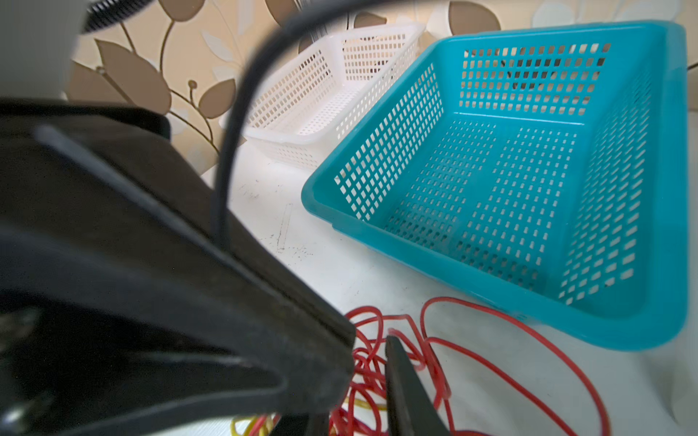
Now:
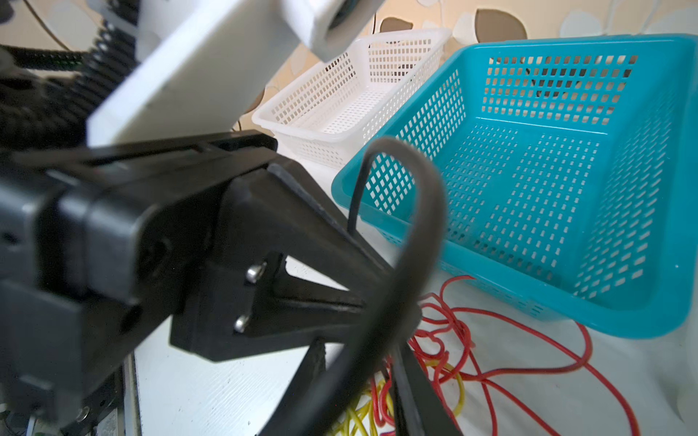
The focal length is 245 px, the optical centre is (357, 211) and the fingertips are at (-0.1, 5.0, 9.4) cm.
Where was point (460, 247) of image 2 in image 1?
[439, 255]
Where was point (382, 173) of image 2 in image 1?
[358, 175]
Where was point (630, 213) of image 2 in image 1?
[613, 206]
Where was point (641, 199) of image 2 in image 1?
[624, 191]
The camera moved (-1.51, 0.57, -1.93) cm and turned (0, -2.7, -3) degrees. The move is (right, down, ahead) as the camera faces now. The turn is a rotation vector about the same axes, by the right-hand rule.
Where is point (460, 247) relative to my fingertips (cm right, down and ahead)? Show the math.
Match in image 1: (439, 255)
Lens distortion: small
Corrected for the turn = (439, 255) rotated by (0, 2.7, 3) degrees = (450, 260)
Parallax in y = 260 - 247 = 13 px
Pixels from centre = 260 - 211 = 49 px
Depth = (focal length * move down - pixels from centre * move ahead) / parallax = (245 * 0.57 - 49 * (-1.93)) / 13 = (139.65 - (-94.57)) / 13 = 234.22 / 13 = 18.0 cm
Right of the camera: about 7.6 cm
Down from the camera: about 2.5 cm
Offset = (right, down, depth) - fingertips = (7.6, 2.5, 18.0) - (-0.1, 5.0, 9.4) = (7.7, -2.5, 8.6) cm
Between the fingers? no
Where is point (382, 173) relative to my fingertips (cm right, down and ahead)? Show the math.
Match in image 1: (358, 175)
Lens distortion: small
Corrected for the turn = (358, 175) rotated by (0, 2.7, 3) degrees = (371, 175)
Parallax in x = 371 - 382 = -11 px
Pixels from centre = 371 - 357 = 14 px
Depth = (focal length * move right - pixels from centre * move ahead) / parallax = (245 * (-1.51) - 14 * (-1.93)) / (-11) = (-369.95 - (-27.02)) / (-11) = -342.93 / (-11) = 31.2 cm
Right of the camera: about 3.2 cm
Down from the camera: about -4.5 cm
Offset = (right, down, depth) - fingertips = (3.2, -4.5, 31.2) - (-0.1, 5.0, 9.4) = (3.3, -9.5, 21.8) cm
Between the fingers? no
